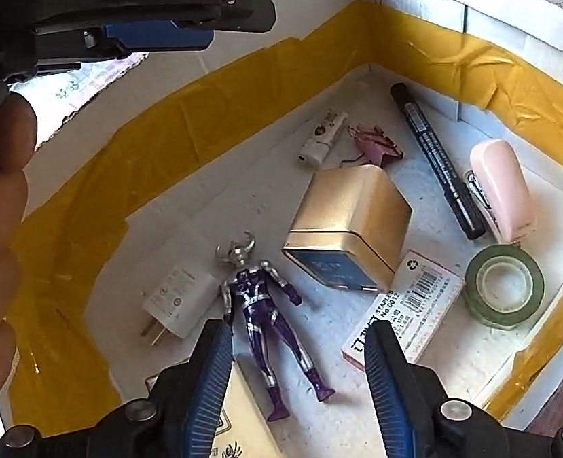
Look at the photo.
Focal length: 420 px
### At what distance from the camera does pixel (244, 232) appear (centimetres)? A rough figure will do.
27 cm

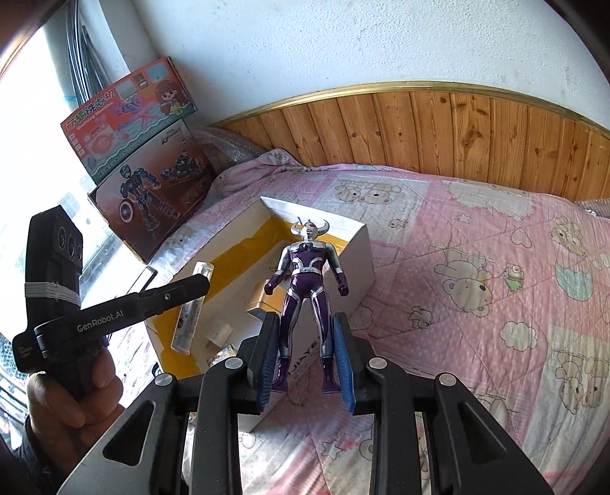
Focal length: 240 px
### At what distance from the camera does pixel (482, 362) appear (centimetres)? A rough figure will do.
21 cm

